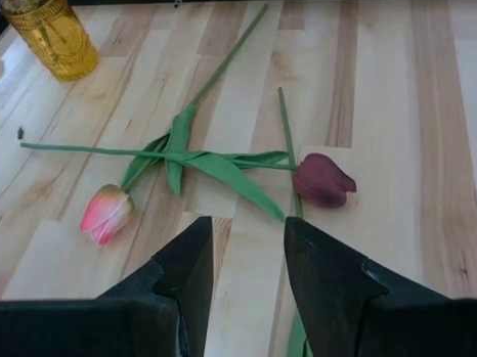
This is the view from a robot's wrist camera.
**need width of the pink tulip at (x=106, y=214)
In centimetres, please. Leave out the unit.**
3

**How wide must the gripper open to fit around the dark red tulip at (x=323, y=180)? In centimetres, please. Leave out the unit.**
4

